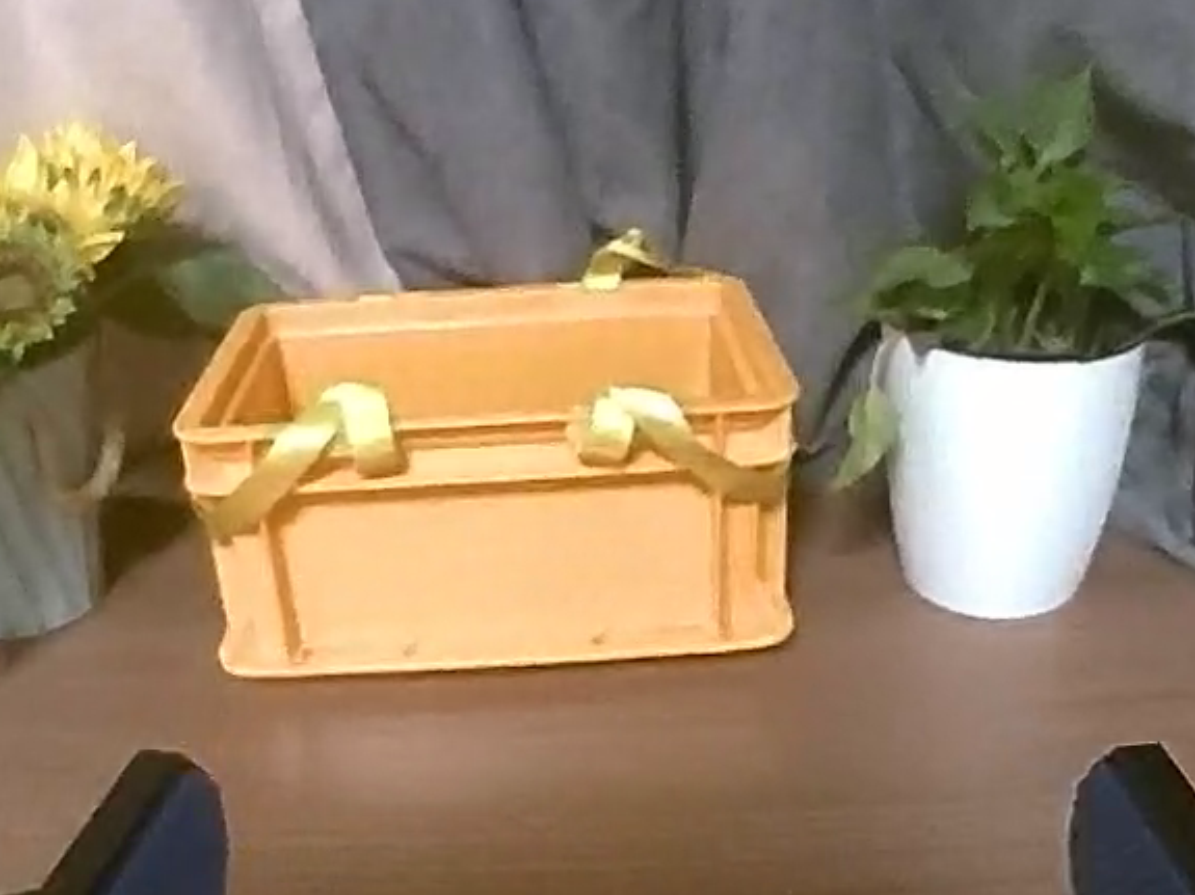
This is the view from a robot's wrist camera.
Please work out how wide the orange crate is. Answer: 278mm.
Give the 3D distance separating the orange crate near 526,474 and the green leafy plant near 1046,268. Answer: 269mm.
